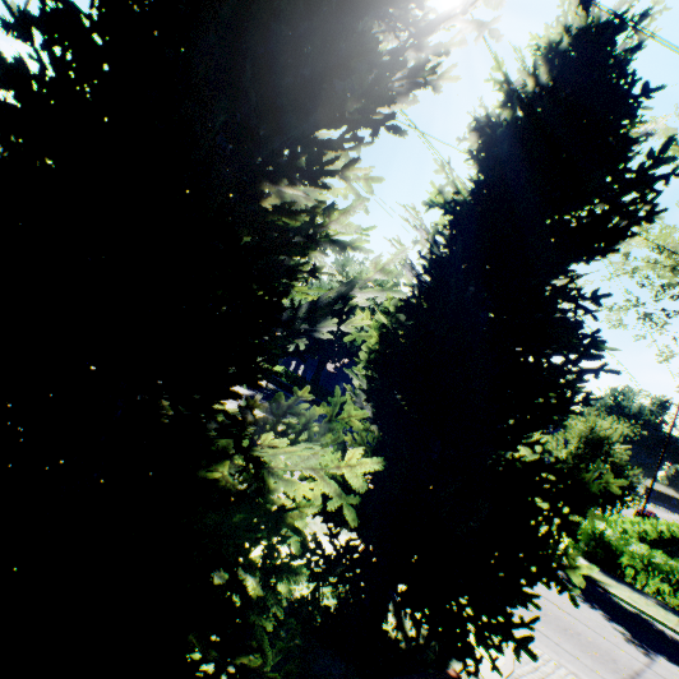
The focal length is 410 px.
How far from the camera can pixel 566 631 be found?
10813 mm

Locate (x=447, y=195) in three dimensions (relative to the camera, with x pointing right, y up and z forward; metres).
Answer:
(2.05, 2.74, 7.90)

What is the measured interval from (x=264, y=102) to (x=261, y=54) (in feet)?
1.33

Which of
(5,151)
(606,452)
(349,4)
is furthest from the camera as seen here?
(606,452)

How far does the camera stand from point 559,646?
32.2 feet

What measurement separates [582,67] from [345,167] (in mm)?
5718

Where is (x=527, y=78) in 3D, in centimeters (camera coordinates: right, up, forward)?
(322, 448, 713)

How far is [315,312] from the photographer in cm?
358

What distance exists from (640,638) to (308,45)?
1711 centimetres

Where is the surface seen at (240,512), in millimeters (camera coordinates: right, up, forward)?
(-617, -1072, 2507)

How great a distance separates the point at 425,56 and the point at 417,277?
3916 millimetres

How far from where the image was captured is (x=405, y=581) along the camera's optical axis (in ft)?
22.2

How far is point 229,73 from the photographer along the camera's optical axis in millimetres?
3446

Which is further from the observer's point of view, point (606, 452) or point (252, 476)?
point (606, 452)

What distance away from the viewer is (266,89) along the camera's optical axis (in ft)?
12.8

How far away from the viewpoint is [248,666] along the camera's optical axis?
327 centimetres

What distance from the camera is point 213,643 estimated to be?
10.7 feet

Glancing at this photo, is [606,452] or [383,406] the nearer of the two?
[383,406]

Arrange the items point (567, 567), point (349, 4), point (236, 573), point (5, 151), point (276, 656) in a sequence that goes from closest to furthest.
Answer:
point (5, 151), point (236, 573), point (349, 4), point (276, 656), point (567, 567)

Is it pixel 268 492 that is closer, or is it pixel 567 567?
pixel 268 492

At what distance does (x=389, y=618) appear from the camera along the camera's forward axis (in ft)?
26.2

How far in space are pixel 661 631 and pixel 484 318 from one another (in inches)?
563

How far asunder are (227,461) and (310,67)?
3.51 m
